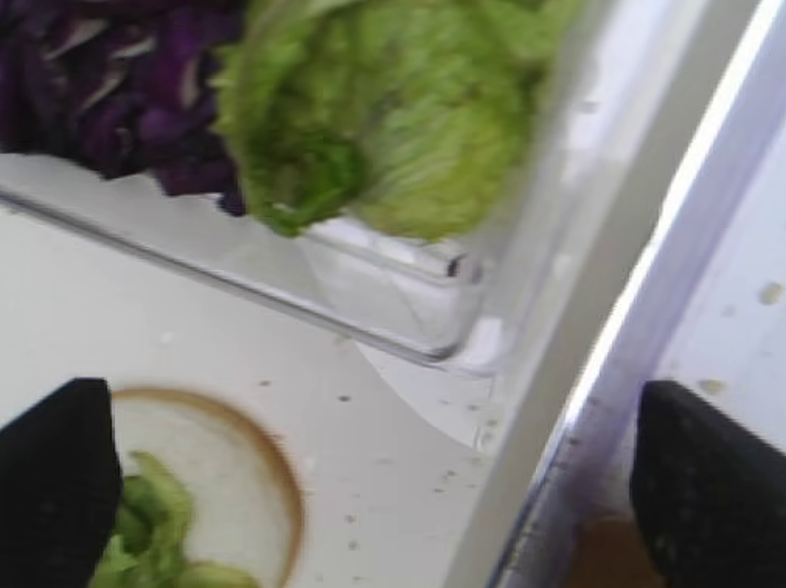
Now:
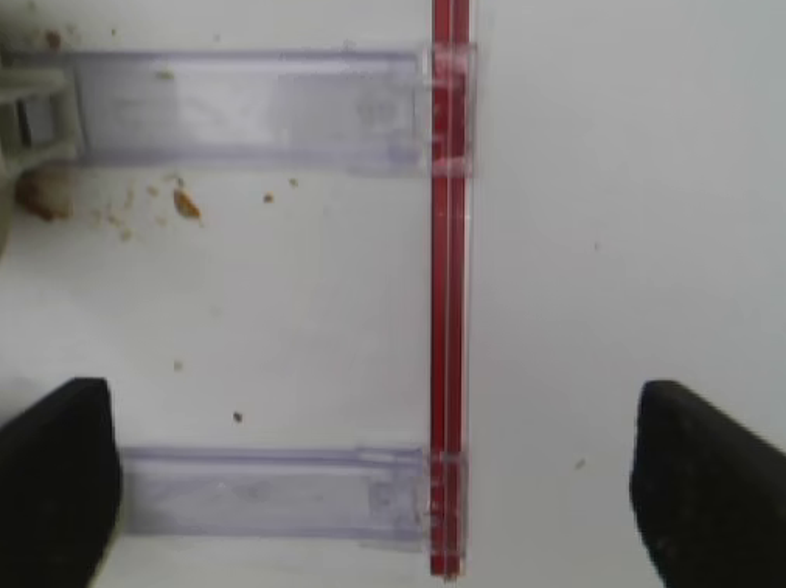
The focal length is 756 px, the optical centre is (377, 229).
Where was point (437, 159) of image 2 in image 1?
out of view
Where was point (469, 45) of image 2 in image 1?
out of view
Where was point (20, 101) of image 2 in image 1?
out of view
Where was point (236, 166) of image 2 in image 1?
out of view
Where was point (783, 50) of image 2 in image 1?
out of view
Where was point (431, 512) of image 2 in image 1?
out of view
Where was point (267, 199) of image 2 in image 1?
out of view
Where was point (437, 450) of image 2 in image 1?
out of view
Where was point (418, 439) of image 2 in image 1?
out of view
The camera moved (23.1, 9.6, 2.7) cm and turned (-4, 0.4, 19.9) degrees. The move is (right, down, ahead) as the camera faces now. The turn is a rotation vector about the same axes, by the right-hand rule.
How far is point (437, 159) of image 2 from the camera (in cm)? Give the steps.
Match in image 1: out of view, so can't triangulate
Estimated depth ≈ 22.3 cm
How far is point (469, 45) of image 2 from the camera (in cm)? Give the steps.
Match in image 1: out of view, so can't triangulate
Estimated depth ≈ 21.2 cm
